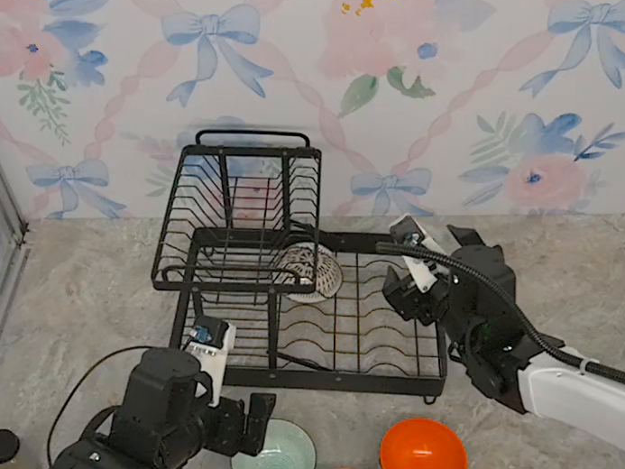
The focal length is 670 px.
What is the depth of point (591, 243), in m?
1.212
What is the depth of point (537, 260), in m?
1.192
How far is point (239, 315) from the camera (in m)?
1.104
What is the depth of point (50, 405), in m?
0.995
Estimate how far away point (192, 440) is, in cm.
67.3
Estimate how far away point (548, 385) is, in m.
0.634
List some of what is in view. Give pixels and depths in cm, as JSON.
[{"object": "orange plastic bowl", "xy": [424, 461], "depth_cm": 89.5}, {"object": "pale green ceramic bowl", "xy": [286, 465], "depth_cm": 92.3}]
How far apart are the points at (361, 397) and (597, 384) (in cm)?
44.9
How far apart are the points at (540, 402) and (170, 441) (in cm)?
35.8
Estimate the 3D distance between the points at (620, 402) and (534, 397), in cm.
9.9
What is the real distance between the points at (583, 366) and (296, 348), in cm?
51.5
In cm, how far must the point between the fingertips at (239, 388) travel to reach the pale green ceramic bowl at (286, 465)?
16.6
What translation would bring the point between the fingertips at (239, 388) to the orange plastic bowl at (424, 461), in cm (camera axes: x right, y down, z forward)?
23.9, 10.7, 7.2
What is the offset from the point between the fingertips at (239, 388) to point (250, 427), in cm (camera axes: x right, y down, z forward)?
2.0, 3.1, -8.9
